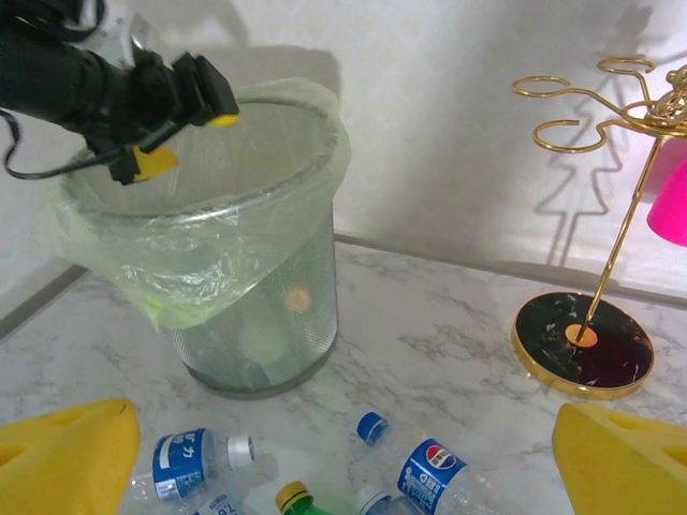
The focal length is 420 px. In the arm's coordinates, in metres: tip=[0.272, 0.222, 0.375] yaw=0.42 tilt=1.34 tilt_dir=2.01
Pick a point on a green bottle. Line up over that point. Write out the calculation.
Green bottle: at (294, 499)
Going straight down, the gripper lands: below the image
Offset right in the image ≈ -0.077 m
Offset up in the image ≈ 0.117 m
Image right, in the arm's axes = (cos(yaw), sin(yaw)) = (cos(0.42), sin(0.42)) = (0.913, 0.408)
Image up, in the arm's axes = (-sin(yaw), cos(yaw)) = (-0.408, 0.913)
Move = offset right × image right + offset up × image up = -0.077 × (0.913, 0.408) + 0.117 × (-0.408, 0.913) = (-0.118, 0.075) m
Goal = tip + move = (0.272, 0.222) + (-0.118, 0.075) = (0.154, 0.297) m
Length of the move = √((-0.118)² + 0.075²) = 0.140 m
Lined up before the move (within 0.02 m)? 0.140 ≥ 0.02, so no
